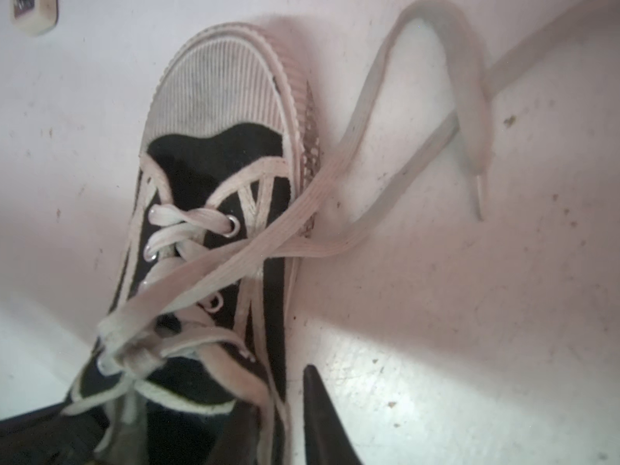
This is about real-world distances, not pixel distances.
Q: What's the length of the vector from the spot at column 44, row 78 to the spot at column 300, row 239? No need to be exact. Tell me briefly.
A: Close to 260 mm.
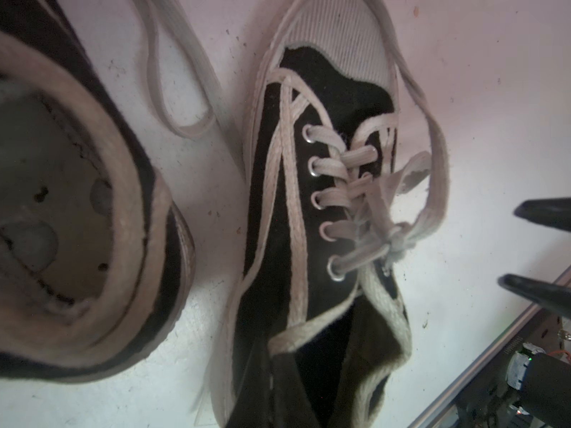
Q: What's the length of the vector from the spot at column 158, row 90 to the spot at column 271, row 334? No need to be exact. Tell me briefly.
A: Close to 124 mm.
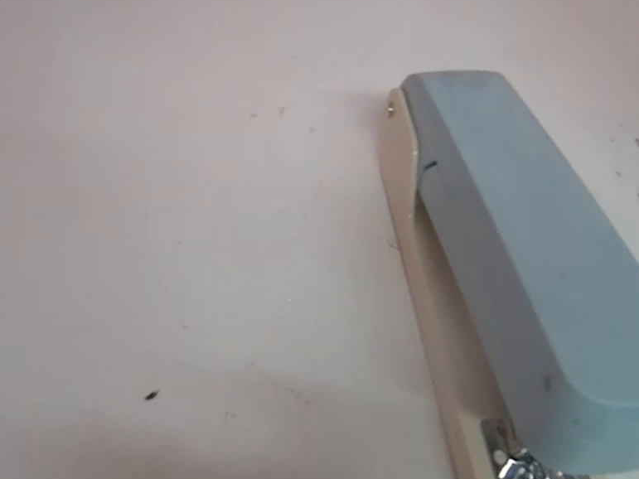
Q: What's the length of the vector from the spot at column 525, row 326 to the spot at column 435, row 249? No need to be exact. Tell me briefly.
A: Close to 66 mm.
